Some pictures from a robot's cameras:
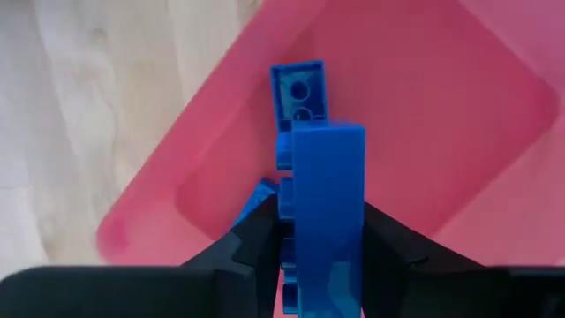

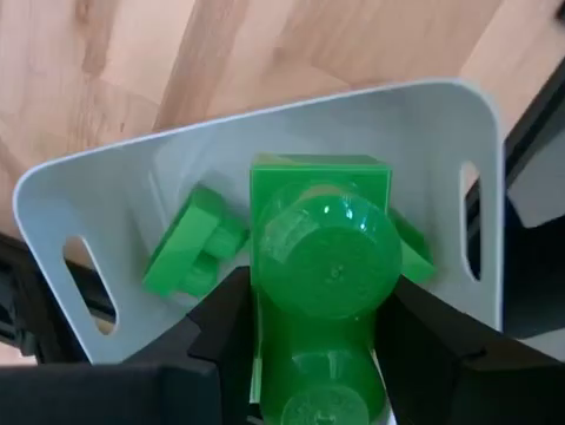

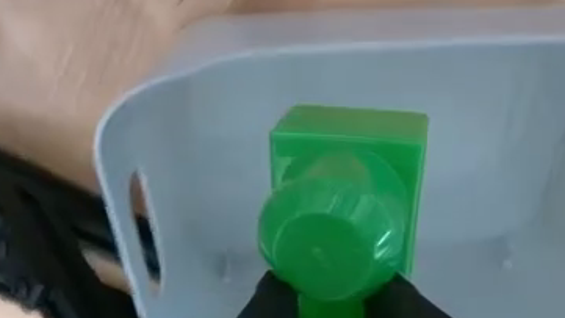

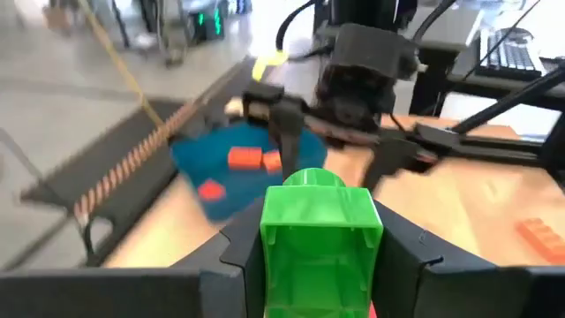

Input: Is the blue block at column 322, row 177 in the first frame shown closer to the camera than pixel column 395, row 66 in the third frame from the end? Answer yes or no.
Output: yes
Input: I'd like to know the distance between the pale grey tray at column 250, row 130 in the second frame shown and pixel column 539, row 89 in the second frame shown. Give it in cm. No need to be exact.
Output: 16
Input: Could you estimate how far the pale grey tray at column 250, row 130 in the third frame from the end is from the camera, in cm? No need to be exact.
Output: 22
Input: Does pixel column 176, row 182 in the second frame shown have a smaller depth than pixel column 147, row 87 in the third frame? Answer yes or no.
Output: no
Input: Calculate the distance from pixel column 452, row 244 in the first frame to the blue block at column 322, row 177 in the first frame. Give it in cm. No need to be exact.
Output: 16
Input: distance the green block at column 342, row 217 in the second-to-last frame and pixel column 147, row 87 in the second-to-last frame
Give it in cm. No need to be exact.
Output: 8
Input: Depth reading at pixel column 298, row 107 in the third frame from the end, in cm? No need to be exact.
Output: 22
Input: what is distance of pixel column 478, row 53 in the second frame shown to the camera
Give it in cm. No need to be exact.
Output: 21
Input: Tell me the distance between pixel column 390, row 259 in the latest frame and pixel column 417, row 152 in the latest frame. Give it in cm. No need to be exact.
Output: 18
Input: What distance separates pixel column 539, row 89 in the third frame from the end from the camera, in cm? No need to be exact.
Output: 21
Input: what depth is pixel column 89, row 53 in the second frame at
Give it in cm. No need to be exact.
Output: 21
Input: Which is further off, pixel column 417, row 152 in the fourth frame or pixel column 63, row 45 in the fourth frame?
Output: pixel column 63, row 45 in the fourth frame
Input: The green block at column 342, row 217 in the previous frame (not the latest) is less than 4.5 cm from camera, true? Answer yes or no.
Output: no
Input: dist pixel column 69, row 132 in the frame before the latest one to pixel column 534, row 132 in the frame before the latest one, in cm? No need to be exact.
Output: 22
